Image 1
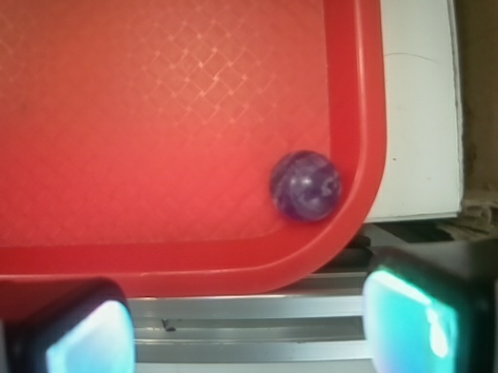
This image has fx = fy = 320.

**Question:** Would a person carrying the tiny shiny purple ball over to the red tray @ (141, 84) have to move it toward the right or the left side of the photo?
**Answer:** left

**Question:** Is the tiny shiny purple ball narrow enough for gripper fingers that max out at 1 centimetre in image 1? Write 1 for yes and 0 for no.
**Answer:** 0

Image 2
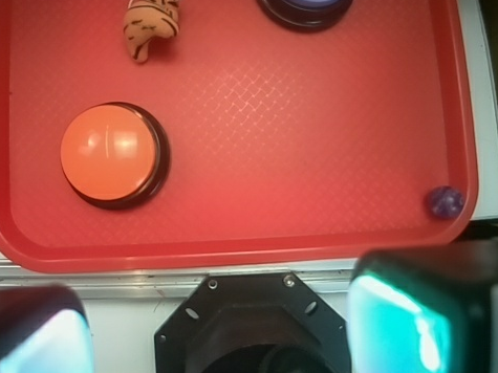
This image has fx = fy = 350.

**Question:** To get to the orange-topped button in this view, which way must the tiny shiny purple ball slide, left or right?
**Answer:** left

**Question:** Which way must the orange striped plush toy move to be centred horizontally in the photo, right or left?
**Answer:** right

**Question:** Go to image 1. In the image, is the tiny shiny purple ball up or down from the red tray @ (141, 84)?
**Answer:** down

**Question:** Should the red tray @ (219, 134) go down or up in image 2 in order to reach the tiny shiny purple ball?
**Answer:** down

